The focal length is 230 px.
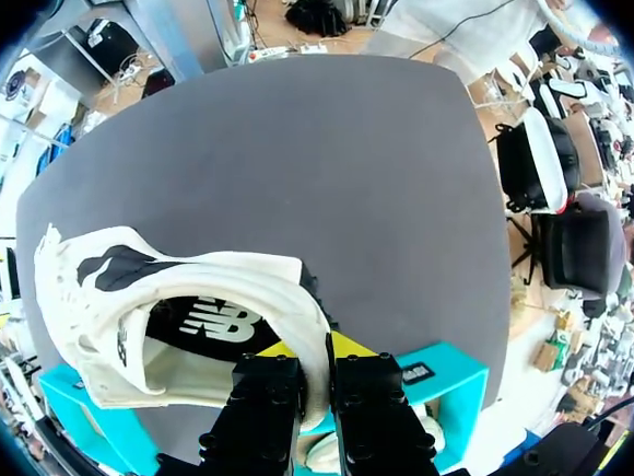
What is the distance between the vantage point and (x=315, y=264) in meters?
0.37

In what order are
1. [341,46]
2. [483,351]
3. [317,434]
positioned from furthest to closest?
[341,46]
[483,351]
[317,434]

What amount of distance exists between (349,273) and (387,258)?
72mm

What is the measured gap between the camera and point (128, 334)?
0.08 metres

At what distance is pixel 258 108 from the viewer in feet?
1.23

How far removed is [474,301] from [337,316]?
12.07 inches

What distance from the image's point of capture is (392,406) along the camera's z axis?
5.9cm

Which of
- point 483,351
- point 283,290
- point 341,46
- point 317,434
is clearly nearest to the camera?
point 283,290

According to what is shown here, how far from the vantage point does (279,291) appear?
0.333ft

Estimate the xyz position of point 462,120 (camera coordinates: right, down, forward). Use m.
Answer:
(0.343, -0.279, 0.415)

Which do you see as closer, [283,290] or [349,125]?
[283,290]

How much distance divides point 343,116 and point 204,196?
289mm

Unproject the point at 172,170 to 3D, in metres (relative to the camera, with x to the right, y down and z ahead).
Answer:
(-0.270, -0.128, 0.357)

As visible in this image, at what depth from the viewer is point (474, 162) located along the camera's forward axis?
41.2cm

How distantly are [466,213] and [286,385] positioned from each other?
1.547 ft

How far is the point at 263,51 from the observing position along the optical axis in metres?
0.76

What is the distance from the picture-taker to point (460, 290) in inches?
15.60

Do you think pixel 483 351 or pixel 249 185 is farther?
pixel 483 351

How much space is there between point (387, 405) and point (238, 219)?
0.35 metres

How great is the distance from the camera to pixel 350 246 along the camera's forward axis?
379 mm

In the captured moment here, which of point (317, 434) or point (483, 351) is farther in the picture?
point (483, 351)

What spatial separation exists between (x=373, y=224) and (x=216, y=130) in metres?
0.33

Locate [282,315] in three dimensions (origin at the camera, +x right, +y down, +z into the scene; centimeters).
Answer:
(-1.5, 3.3, 9.5)
